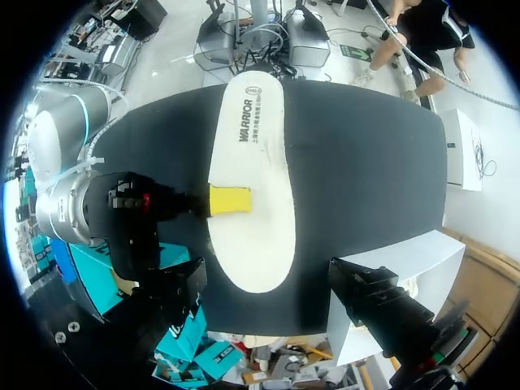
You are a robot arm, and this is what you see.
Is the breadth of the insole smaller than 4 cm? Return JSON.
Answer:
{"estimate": false}
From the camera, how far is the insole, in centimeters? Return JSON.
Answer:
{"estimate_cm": 15.8}
